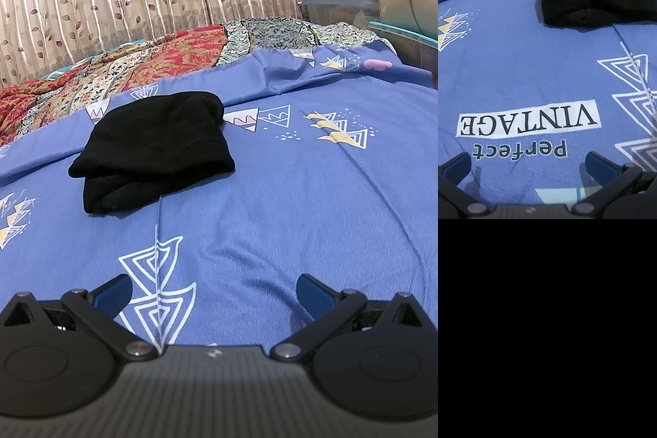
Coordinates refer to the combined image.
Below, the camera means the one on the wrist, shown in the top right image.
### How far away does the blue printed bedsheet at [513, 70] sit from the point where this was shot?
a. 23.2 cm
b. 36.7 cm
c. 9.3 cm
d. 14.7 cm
a. 23.2 cm

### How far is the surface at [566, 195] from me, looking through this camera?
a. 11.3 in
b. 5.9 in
b. 5.9 in

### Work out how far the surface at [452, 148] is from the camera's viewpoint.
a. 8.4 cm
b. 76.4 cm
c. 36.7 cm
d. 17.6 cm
d. 17.6 cm

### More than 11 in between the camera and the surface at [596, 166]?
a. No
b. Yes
a. No

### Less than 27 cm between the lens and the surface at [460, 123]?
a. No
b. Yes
b. Yes

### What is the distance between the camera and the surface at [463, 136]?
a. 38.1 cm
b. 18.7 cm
b. 18.7 cm

